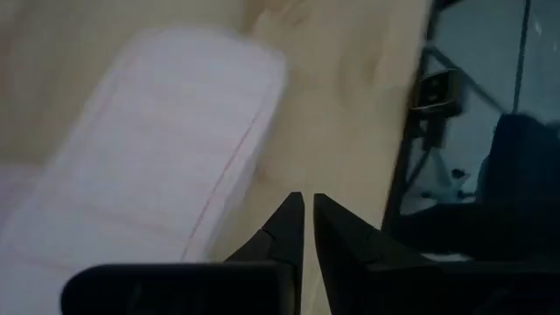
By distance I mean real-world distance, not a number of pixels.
From the spot at <402, 87> to the spot at <184, 139> it is 285 mm.
In the comparison between the spot at <544, 296> and the spot at <177, 107>, the closer to the camera is the spot at <544, 296>.
The distance of the spot at <178, 82> from the spot at <177, 107> is about 19 mm.
From the lens, the spot at <304, 199> is about 265 mm away.
Judging by eye, the spot at <178, 82> is 178 mm from the camera.
